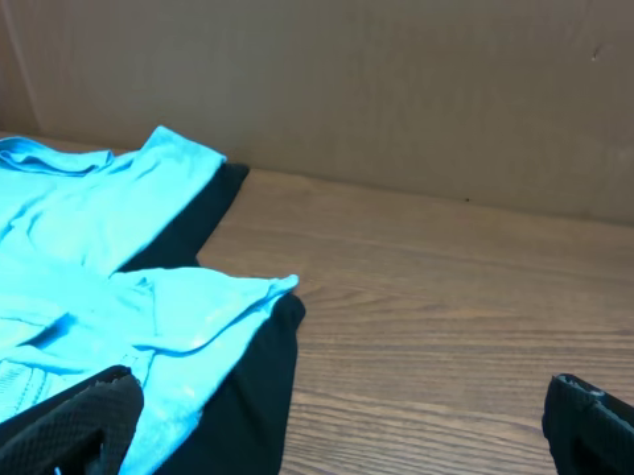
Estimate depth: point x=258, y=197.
0.549 metres
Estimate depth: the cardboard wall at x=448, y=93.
0.524 metres
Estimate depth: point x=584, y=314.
0.407 metres
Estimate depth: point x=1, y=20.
0.545 metres
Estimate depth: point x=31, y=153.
0.545 metres
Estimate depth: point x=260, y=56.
0.526 metres
